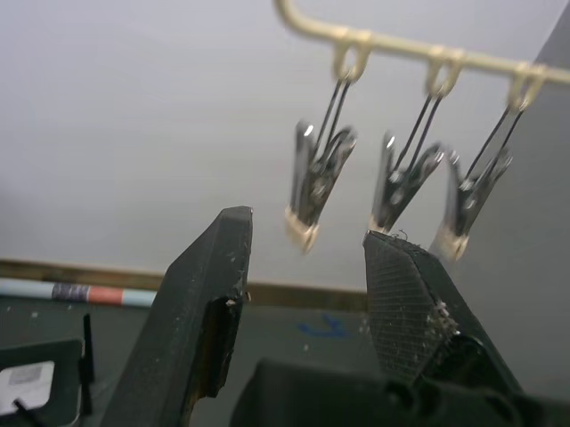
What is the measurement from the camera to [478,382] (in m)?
0.062

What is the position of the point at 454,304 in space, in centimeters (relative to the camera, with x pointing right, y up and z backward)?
(3.3, -1.8, -6.8)

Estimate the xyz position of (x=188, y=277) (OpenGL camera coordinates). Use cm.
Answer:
(-1.9, -1.3, -6.9)

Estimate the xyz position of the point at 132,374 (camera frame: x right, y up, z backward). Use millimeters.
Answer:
(-25, -26, -56)

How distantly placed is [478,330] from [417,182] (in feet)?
0.582

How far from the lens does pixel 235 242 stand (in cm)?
7.8

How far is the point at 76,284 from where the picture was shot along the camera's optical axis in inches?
38.93

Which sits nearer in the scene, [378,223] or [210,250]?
[210,250]

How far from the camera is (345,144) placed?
0.168m

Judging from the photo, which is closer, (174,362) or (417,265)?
(174,362)

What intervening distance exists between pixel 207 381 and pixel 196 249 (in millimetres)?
26

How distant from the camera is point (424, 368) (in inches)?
2.63

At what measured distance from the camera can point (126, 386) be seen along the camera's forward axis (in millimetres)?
54

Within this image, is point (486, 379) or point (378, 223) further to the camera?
point (378, 223)

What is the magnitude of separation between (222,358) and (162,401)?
1.7 cm

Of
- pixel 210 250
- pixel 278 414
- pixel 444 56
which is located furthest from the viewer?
pixel 444 56

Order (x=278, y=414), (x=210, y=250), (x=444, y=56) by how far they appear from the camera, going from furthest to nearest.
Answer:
(x=444, y=56) > (x=210, y=250) > (x=278, y=414)

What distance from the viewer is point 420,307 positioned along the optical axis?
0.235 ft

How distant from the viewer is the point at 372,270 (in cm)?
10.0

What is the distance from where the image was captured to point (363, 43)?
318 mm

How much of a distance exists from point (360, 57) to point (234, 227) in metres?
0.298

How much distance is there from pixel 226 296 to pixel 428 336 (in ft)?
0.129
